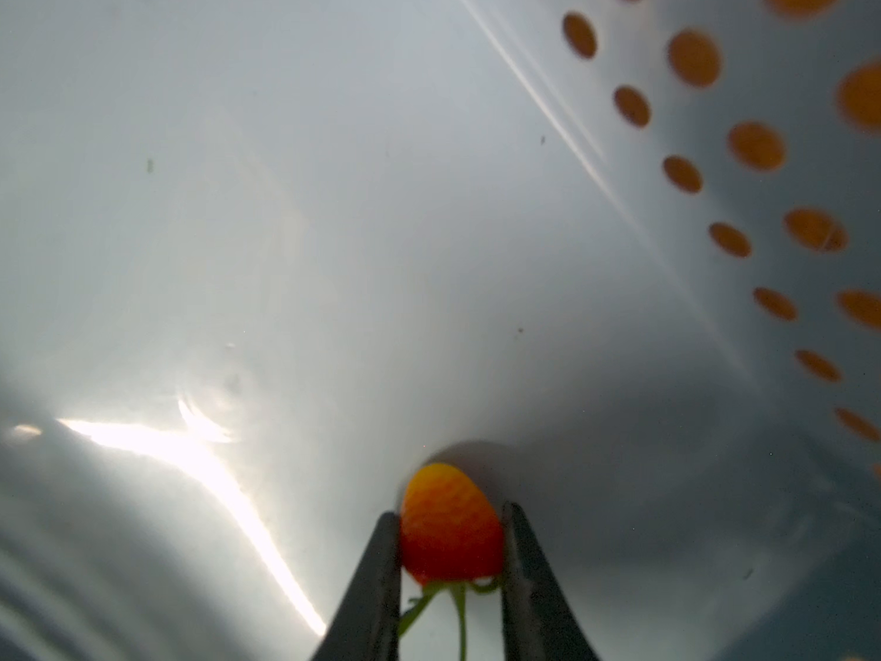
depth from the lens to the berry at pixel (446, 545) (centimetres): 8.4
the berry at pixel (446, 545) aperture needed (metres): 0.022
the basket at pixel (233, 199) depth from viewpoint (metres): 0.089
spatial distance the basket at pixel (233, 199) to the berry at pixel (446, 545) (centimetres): 8.5
